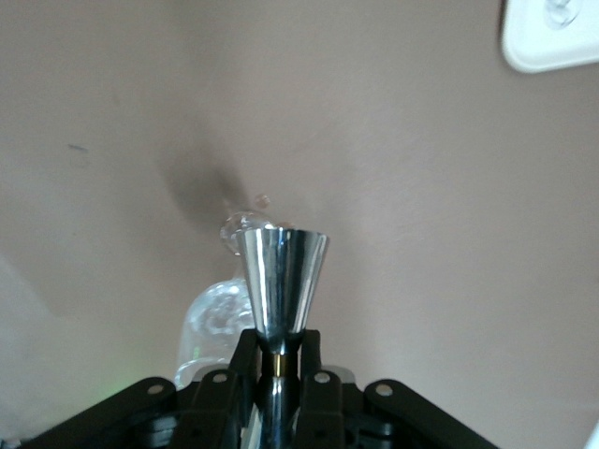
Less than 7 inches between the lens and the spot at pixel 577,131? no
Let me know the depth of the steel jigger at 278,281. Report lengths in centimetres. 15.1 centimetres from the camera.
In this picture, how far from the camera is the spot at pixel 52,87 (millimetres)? It's roughly 345 millimetres from the lens.
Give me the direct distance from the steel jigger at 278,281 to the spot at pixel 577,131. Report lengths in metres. Approximately 0.372 metres.
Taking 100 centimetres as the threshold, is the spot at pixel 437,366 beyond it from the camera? no
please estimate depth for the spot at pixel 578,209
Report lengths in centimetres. Approximately 41.0 centimetres.
